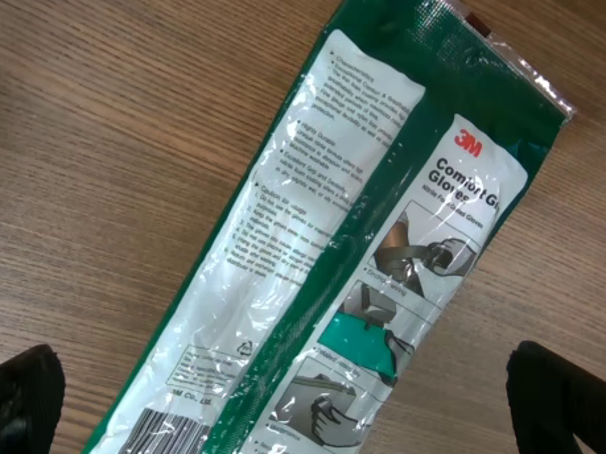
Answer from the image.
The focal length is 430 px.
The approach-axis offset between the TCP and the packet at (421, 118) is 131 mm.
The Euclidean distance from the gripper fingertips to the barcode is 143 mm.
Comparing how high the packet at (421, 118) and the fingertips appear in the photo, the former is higher.
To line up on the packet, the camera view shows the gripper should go up.
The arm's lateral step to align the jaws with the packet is 64 mm right.
